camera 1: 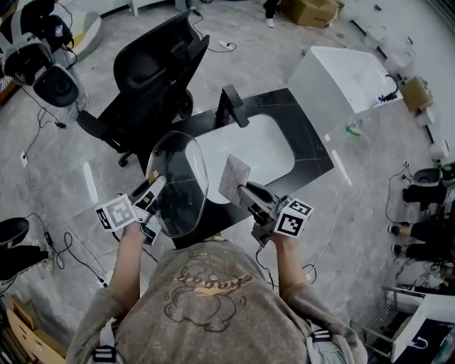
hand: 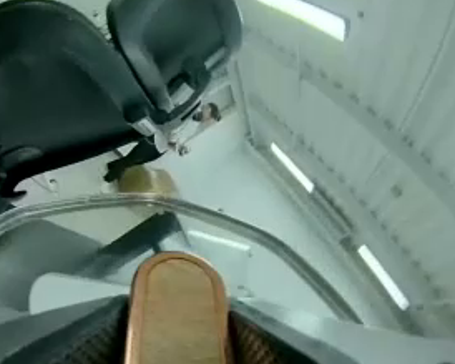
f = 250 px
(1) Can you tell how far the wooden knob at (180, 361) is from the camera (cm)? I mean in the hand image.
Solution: 7 cm
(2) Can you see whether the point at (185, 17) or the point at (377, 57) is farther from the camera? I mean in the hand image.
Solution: The point at (377, 57)
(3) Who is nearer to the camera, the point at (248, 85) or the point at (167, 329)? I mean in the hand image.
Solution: The point at (167, 329)
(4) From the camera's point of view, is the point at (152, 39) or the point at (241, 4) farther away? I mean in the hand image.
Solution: The point at (241, 4)
